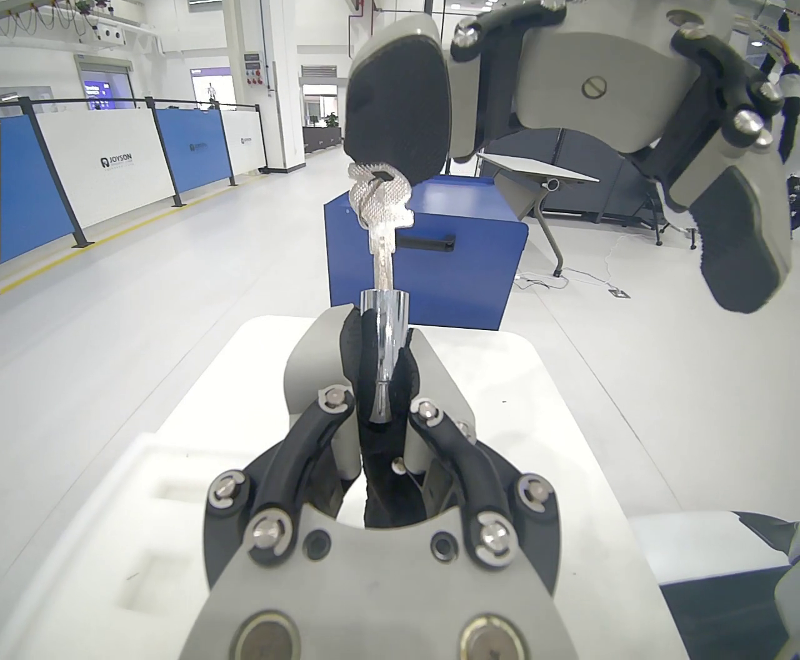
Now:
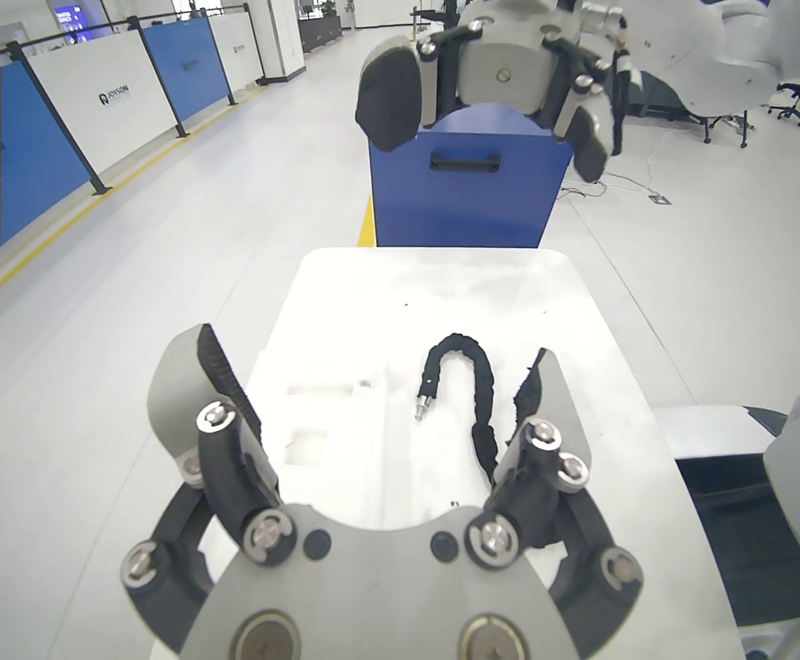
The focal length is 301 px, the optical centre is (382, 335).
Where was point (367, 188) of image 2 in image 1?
hidden
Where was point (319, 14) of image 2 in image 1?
[323, 124]
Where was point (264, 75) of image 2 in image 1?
[266, 165]
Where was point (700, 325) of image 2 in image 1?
[673, 417]
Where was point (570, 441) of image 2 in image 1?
moved
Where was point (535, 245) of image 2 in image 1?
[495, 327]
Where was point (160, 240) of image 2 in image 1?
[126, 297]
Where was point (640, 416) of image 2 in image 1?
[621, 544]
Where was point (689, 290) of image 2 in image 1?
[656, 380]
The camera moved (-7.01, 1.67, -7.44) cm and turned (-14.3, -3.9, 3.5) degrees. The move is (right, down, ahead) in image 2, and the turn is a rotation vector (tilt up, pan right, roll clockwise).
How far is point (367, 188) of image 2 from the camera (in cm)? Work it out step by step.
In image 1: hidden, so can't triangulate
Depth by eye ≈ 225.1 cm
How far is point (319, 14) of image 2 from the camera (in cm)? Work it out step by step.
In image 1: (323, 124)
Lens distortion: too large to triangulate
Depth by eye ≈ 524.2 cm
